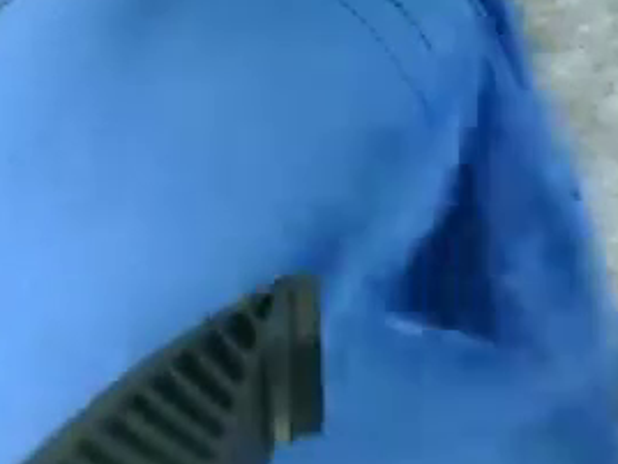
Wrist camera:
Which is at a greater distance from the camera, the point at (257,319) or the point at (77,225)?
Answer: the point at (77,225)
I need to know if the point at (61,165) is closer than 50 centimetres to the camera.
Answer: yes
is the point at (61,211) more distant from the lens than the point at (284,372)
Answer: yes
